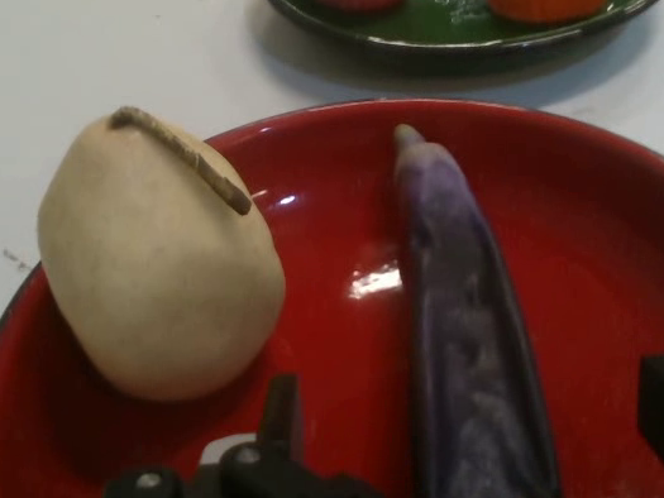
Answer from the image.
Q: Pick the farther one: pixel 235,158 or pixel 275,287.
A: pixel 235,158
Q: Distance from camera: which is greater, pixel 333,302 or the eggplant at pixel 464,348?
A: pixel 333,302
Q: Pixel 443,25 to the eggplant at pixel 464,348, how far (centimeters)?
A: 25.4
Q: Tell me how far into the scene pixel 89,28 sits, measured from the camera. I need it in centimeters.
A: 44.6
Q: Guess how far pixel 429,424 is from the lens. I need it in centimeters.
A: 19.5
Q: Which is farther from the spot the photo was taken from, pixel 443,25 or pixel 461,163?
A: pixel 443,25
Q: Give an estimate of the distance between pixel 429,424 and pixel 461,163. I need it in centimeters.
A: 13.8
